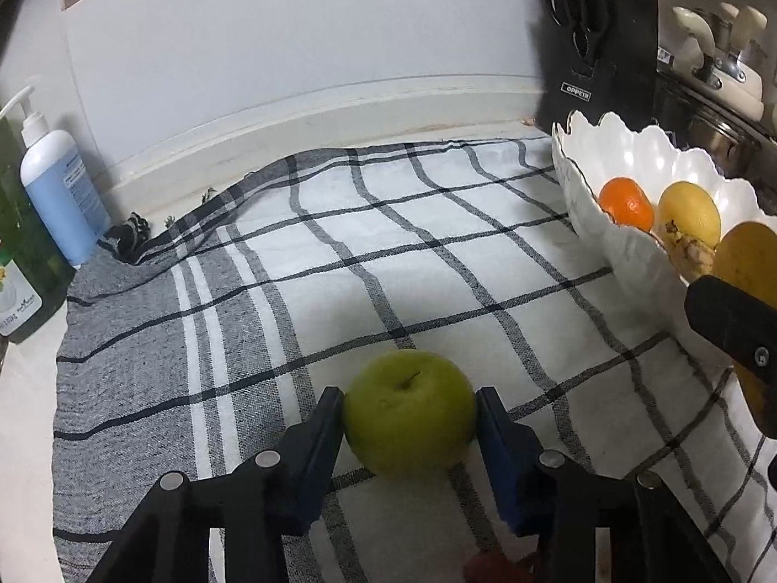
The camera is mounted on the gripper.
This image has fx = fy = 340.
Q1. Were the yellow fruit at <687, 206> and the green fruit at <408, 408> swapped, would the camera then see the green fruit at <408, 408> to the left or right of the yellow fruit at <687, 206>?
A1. right

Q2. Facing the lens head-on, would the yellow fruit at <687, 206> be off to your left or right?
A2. left

